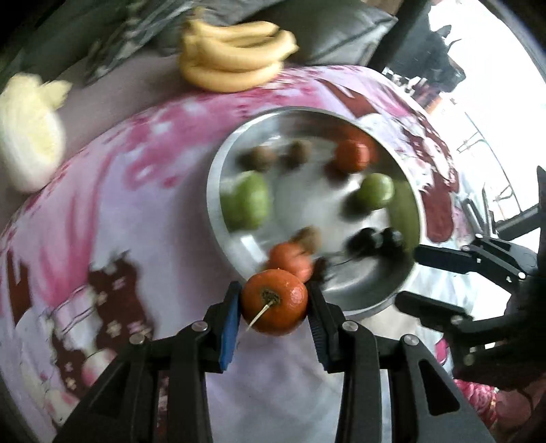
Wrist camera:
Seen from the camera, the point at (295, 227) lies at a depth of 0.194 m.
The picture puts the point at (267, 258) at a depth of 0.178 m.
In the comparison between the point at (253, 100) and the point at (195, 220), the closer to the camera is the point at (195, 220).
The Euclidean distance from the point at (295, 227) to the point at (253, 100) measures 0.183 m.
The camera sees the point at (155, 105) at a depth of 0.228 m.
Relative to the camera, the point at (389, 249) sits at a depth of 0.190 m.
